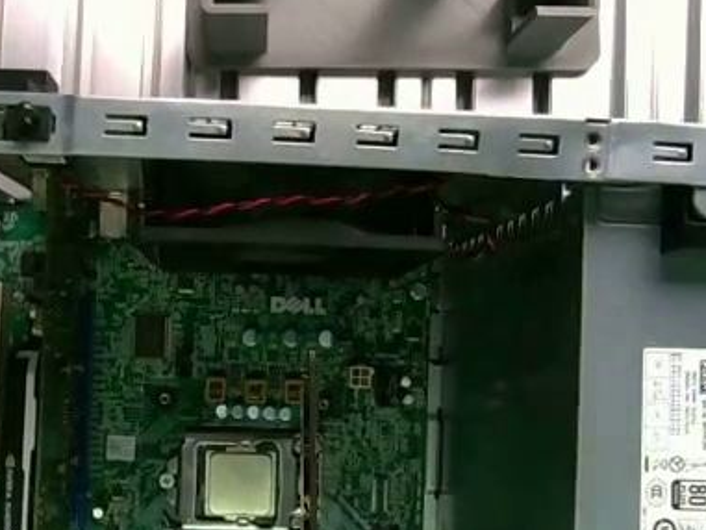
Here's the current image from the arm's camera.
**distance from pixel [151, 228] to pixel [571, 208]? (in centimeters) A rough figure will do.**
Roughly 12 cm.

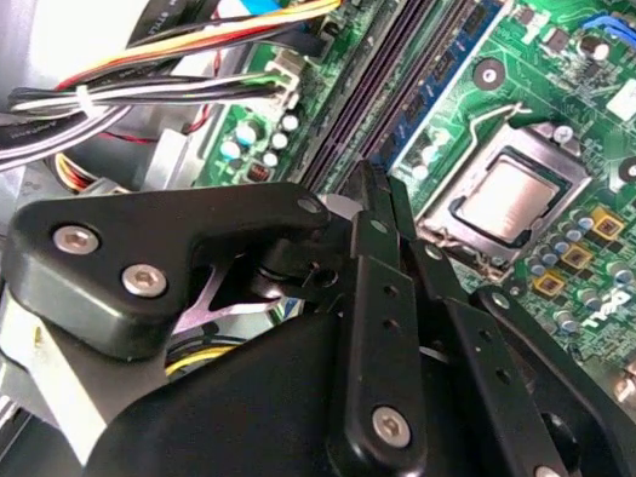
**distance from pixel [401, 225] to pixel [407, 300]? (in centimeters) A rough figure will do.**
Roughly 5 cm.

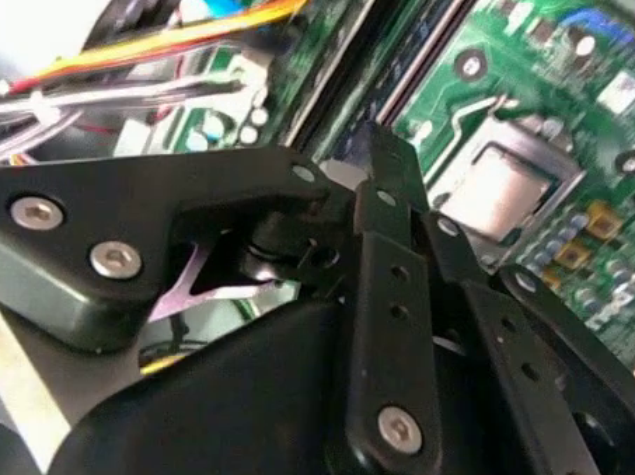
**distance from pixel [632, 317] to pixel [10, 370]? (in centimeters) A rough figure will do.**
Roughly 25 cm.

